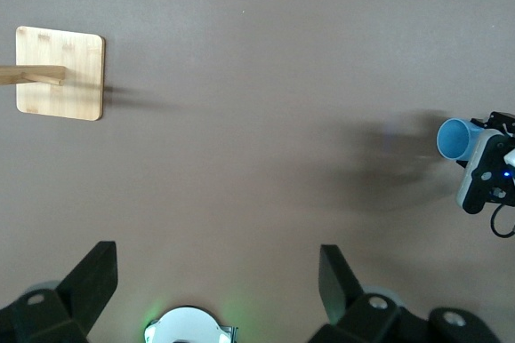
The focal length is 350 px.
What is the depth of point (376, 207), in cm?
69.2
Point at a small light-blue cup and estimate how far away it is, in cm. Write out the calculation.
Pixel: (457, 134)
Endpoints: (447, 158), (465, 120)
Size in pixels = sqrt((465 - 447)^2 + (158 - 120)^2) = 42 px
True size: about 7.3 cm
Depth = focal length * true size / size in pixels = 350 * 7.3 / 42 = 60.8 cm
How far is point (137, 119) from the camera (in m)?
0.662
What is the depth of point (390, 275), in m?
0.721
